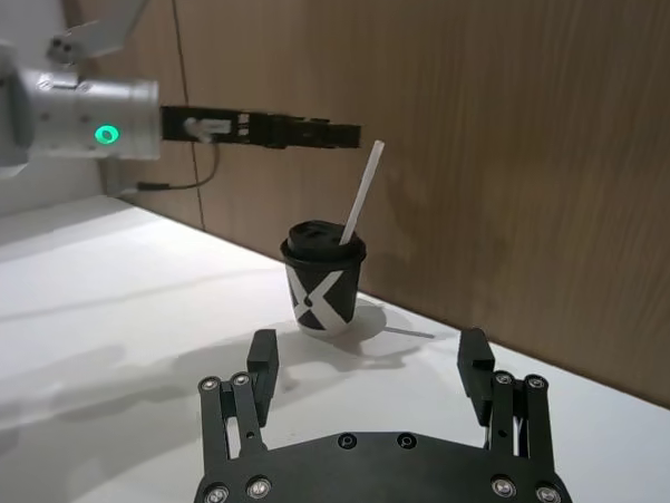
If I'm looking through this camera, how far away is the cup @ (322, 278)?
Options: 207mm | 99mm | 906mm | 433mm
433mm
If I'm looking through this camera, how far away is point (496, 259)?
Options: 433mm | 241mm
433mm
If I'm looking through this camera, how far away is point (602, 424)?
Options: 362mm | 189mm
362mm
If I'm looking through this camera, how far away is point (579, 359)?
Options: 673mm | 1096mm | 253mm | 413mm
413mm
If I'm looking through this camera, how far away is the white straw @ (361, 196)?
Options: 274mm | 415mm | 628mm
415mm
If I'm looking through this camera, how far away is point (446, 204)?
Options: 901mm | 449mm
449mm
